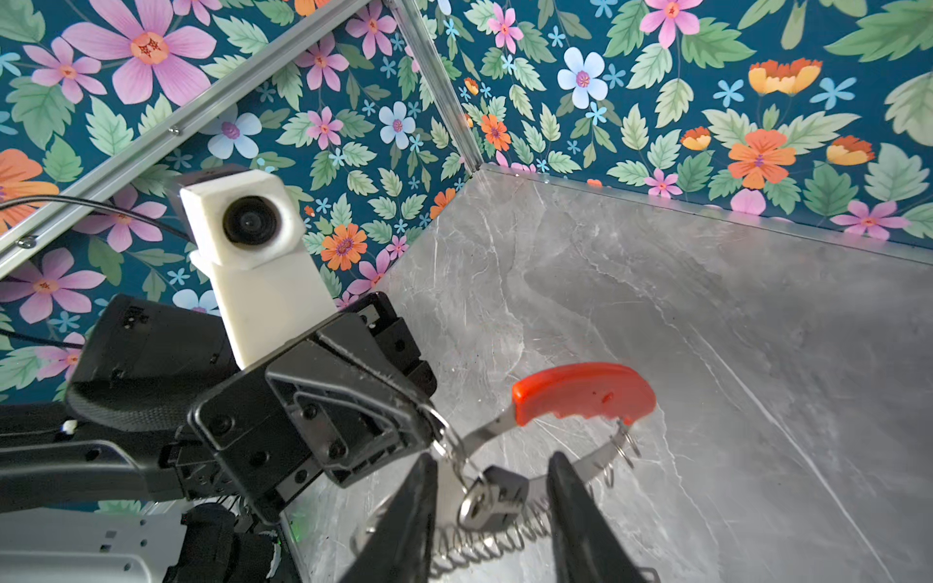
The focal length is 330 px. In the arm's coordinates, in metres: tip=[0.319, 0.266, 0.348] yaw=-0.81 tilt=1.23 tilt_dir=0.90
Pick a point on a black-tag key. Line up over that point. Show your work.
Black-tag key: at (497, 497)
Where the gripper would land: (613, 558)
Gap right in the picture ≈ -0.004 m
Gap up in the picture ≈ -0.003 m
Picture right, in the arm's axes = (cos(yaw), sin(yaw)) = (cos(-0.81), sin(-0.81)) = (0.689, -0.724)
Picture up, in the arm's axes = (-sin(yaw), cos(yaw)) = (0.724, 0.689)
Move = gap right × picture right + gap up × picture up = -0.004 × (0.689, -0.724) + (-0.003) × (0.724, 0.689) = (-0.005, 0.001) m
New position = tip + move = (0.319, 0.266) + (-0.005, 0.001) = (0.314, 0.267) m
Length of the move = √((-0.005)² + 0.001²) = 0.005 m
Lined up before the move (within 0.02 m)? 0.005 < 0.02, so yes
